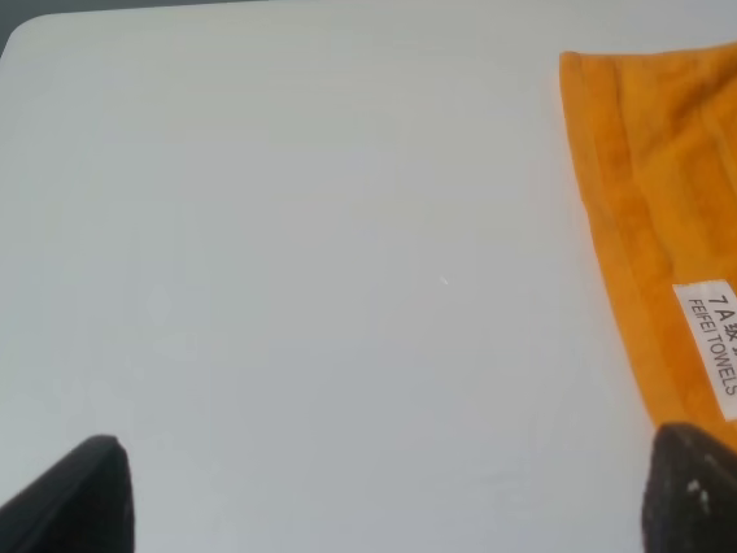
Query: distance the point at (343, 166) and the point at (328, 88)
Measure in millimetres. Number only.
Result: 85
Query: distance the point at (524, 253) and the point at (349, 133)
Measure in millimetres. Number only.
Result: 157
Query: distance the point at (387, 512) and the point at (300, 387)
Measure in millimetres. Number only.
Result: 82
Query: Give me the difference in range between the point at (328, 88) and the point at (300, 387), the first being farther. Measure in millimetres. Number only.
Result: 158
